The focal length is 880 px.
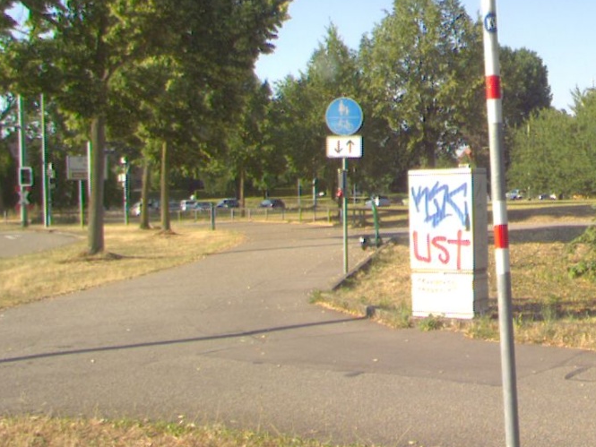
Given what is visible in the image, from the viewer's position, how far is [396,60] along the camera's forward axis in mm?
29626

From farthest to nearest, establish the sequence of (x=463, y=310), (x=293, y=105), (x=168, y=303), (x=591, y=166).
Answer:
(x=591, y=166) > (x=293, y=105) > (x=168, y=303) > (x=463, y=310)

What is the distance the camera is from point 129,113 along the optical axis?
2327 cm

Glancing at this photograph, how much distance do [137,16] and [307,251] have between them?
5.94 metres

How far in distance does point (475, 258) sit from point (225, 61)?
1151cm

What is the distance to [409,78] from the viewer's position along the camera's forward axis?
3183 cm

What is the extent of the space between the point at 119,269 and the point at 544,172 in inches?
2454

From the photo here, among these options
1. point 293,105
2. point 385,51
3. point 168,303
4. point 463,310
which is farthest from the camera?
point 293,105

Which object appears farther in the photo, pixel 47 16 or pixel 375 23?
pixel 375 23

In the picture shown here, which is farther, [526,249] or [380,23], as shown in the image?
[380,23]

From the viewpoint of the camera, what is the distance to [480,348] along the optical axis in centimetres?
763

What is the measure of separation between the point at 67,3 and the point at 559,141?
56.6m

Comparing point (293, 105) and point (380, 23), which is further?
point (293, 105)

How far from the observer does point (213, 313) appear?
11.2 metres

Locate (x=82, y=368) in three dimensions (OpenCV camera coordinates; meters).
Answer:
(-1.76, 1.19, 8.28)

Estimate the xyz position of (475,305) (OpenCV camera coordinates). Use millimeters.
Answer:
(1732, 786, 8592)

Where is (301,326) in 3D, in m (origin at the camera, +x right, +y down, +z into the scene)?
(0.07, 1.05, 9.61)

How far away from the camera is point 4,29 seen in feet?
60.3

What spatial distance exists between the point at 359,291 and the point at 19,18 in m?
11.1

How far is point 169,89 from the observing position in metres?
27.4

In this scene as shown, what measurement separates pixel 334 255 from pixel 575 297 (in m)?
8.35

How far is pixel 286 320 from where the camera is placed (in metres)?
10.2

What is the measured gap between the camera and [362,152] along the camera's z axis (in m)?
14.3
